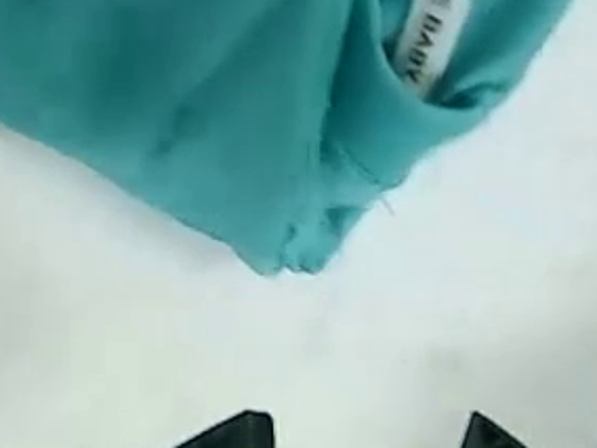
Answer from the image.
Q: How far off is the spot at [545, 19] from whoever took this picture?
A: approximately 17.2 centimetres
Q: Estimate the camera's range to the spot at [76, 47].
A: approximately 18.2 centimetres
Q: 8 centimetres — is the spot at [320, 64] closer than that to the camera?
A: no
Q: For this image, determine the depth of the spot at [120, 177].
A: approximately 18.8 centimetres
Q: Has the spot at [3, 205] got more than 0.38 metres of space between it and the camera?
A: no
